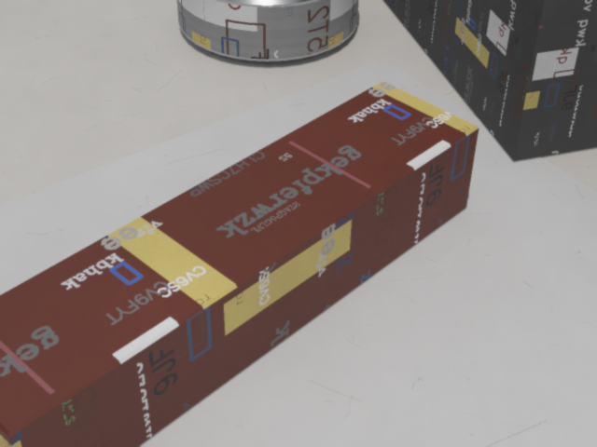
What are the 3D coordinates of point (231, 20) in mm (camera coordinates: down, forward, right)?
(-88, 413, -29)

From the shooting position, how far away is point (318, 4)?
16.26 inches

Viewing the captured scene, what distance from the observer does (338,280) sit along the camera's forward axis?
305 mm

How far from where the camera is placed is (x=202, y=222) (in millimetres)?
285

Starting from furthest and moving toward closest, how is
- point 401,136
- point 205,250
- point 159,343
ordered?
point 401,136, point 205,250, point 159,343

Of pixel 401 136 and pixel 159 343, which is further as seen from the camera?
pixel 401 136

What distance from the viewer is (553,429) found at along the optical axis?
0.893ft

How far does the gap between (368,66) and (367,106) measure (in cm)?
9.8

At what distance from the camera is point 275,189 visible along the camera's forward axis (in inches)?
11.73

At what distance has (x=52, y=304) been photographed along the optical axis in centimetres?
25.7

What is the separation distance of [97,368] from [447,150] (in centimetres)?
14.0

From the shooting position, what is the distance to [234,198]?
11.57 inches

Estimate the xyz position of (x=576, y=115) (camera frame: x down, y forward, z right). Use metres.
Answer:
(-0.041, 0.367, 0.106)

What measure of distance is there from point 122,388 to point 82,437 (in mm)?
16

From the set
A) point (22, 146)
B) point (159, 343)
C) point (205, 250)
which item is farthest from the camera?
point (22, 146)

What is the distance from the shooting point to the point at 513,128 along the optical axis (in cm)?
36.8

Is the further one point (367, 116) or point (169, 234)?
point (367, 116)

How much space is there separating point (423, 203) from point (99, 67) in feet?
0.580

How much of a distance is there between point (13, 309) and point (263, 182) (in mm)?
87

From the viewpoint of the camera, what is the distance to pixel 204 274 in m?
0.267

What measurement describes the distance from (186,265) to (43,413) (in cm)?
6.0

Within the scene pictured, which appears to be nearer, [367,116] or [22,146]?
[367,116]

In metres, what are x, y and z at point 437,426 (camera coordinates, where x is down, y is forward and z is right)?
(0.058, 0.273, 0.040)
